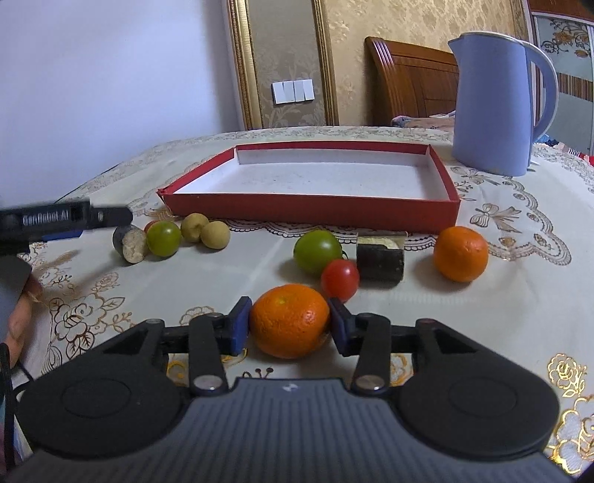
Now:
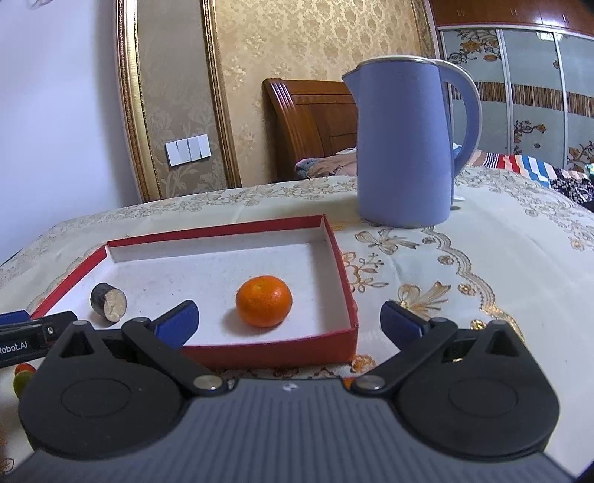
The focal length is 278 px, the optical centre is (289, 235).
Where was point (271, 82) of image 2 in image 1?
[373, 40]
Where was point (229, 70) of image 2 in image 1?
[334, 24]
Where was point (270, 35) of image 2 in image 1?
out of view
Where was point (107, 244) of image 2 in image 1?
[235, 147]
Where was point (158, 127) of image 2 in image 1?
[265, 67]
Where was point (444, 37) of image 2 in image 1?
[538, 23]
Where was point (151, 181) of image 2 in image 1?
[255, 115]
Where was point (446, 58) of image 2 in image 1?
[539, 44]
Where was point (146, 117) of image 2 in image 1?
[254, 57]
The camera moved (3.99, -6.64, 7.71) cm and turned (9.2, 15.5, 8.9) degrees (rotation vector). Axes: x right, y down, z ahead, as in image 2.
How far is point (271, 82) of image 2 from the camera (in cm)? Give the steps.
In image 1: (373, 40)
Lens distortion: too large to triangulate
Depth: about 111.6 cm
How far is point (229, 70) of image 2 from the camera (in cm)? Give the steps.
In image 1: (334, 24)
Lens distortion: too large to triangulate
Depth: about 102.3 cm
